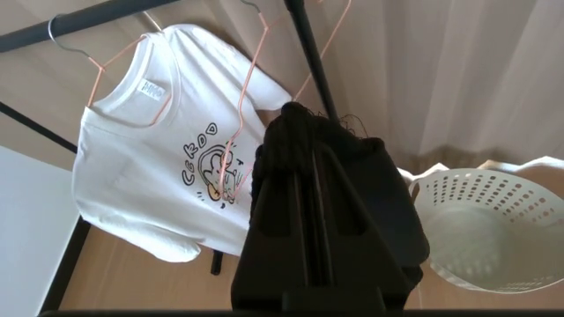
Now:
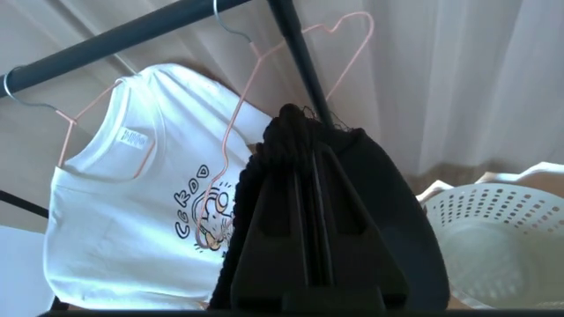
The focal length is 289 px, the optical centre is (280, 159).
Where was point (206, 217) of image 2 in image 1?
[210, 171]
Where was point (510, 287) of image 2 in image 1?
[487, 267]
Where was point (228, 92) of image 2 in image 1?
[242, 57]
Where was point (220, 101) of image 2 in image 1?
[234, 66]
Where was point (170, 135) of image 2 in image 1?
[185, 91]
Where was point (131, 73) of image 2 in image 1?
[156, 29]
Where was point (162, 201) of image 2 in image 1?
[173, 150]
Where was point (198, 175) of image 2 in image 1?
[207, 132]
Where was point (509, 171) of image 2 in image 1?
[511, 161]
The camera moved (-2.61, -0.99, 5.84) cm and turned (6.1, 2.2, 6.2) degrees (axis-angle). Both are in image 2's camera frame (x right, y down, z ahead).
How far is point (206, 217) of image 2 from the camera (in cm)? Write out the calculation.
Match in image 1: (210, 171)
Lens distortion: small
With the camera's turn undone = (210, 171) rotated by (-6.1, -2.2, -6.2) degrees = (201, 211)
Disparity in y = 211 - 217 = -6 px, too small to triangulate
Estimated depth ≈ 69.4 cm
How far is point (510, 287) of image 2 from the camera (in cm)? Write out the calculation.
Match in image 1: (487, 267)
Lens distortion: small
With the camera's turn undone = (487, 267) rotated by (-6.1, -2.2, -6.2) degrees = (491, 277)
Disparity in x = 491 - 510 = -19 px
Pixels from centre = 491 - 280 = 211 px
Depth = (focal length * move right - pixels from centre * move ahead) / disparity = (289 * (-2.61) - 211 * 5.84) / (-19) = (-754.29 - 1232.24) / (-19) = -1986.53 / (-19) = 104.6 cm
